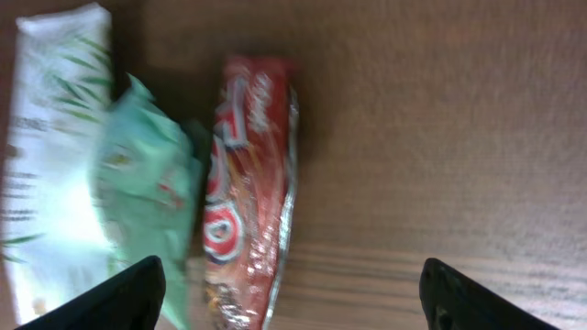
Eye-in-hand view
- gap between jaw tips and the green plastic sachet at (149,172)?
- approx. 8.4 cm
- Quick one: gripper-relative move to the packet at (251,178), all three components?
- 1.8 cm left; 0.7 cm up; 5.1 cm forward
